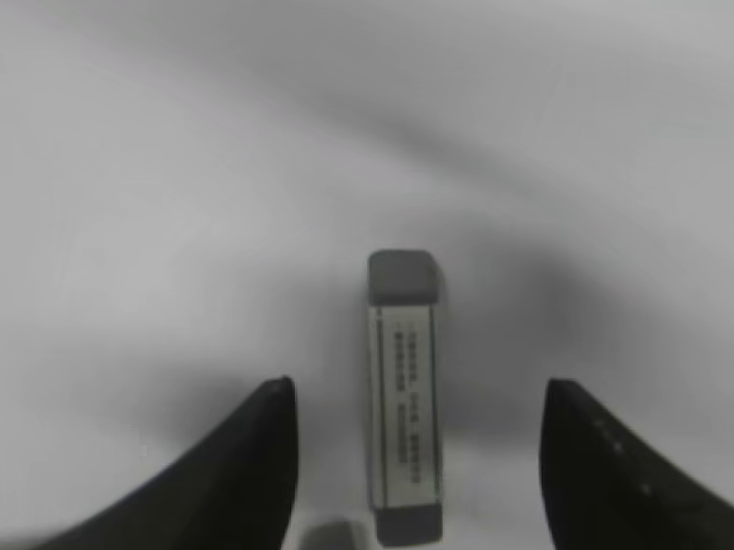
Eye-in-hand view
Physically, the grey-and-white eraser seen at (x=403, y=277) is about 68 mm in length.
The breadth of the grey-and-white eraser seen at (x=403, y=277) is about 15 mm.
